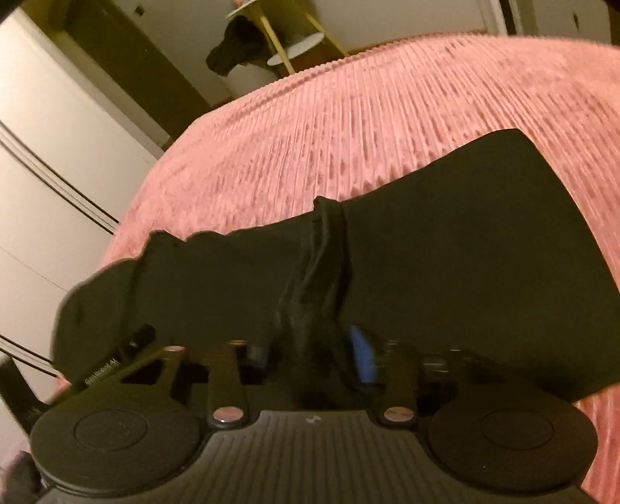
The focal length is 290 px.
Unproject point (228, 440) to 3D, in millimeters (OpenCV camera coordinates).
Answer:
(-17, 35, 49)

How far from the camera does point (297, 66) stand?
4.753 feet

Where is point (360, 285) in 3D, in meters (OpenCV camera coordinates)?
(0.030, 0.012, 0.177)

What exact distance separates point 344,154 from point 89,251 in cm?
141.1

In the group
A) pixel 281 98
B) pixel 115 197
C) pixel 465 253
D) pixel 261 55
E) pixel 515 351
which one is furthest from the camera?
pixel 261 55

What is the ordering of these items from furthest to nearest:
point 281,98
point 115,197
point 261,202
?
1. point 115,197
2. point 281,98
3. point 261,202

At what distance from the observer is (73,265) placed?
41.67 inches

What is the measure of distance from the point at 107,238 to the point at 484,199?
1.553 metres

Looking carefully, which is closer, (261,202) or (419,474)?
(419,474)

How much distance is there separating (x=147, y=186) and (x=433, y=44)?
2.222ft

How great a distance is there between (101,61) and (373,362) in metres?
3.517

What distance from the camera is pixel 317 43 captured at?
1.351m

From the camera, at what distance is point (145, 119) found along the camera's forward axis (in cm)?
251.9

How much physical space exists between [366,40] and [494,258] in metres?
1.909

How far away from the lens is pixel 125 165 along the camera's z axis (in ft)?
4.119

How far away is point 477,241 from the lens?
0.534ft

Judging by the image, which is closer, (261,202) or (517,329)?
(517,329)

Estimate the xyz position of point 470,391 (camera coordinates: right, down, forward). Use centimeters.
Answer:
(4.0, 3.2, 6.1)

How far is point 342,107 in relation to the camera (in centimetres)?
33.3

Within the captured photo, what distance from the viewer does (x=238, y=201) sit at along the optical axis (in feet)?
1.112

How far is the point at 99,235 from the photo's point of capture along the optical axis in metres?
1.170

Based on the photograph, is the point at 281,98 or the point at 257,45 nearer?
the point at 281,98

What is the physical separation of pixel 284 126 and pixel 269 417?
397 millimetres
